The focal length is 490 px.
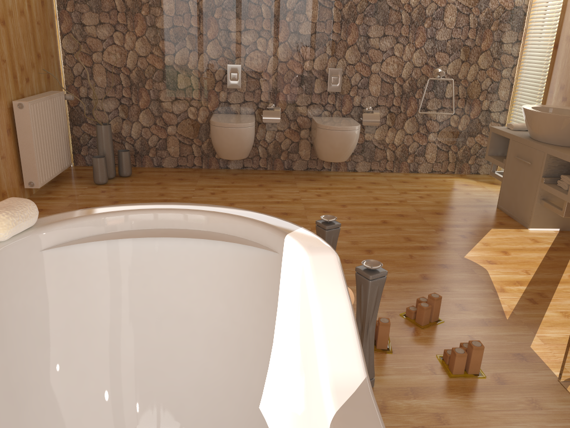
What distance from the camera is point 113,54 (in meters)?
3.87

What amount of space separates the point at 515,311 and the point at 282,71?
2.83 m

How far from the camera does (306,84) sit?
435cm

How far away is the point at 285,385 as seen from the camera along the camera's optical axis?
1257mm

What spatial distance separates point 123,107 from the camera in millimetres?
4305

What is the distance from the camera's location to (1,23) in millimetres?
3165

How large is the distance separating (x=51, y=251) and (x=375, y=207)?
275 centimetres

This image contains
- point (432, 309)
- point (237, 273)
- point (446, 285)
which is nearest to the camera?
point (237, 273)

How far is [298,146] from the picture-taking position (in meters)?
4.53

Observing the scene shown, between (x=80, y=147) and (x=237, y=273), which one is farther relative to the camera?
(x=80, y=147)

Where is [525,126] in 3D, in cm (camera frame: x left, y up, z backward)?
(-182, 66, -375)

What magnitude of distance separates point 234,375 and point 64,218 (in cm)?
63

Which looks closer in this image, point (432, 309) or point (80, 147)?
point (432, 309)

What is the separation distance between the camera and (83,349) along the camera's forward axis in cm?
135

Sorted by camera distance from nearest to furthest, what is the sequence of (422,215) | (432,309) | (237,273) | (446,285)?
(237,273)
(432,309)
(446,285)
(422,215)

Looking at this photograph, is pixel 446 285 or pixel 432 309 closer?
pixel 432 309

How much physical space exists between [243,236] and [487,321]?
1.40 meters

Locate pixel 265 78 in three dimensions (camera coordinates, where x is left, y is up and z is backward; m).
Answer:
(0.17, 1.18, -4.30)

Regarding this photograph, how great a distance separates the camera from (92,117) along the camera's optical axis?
4.31 metres

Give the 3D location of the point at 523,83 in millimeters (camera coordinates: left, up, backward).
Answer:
(-2106, 1153, -4359)

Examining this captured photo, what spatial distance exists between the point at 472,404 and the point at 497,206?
2421 millimetres

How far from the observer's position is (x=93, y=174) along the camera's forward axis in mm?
3919

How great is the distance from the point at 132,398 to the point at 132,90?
133 inches
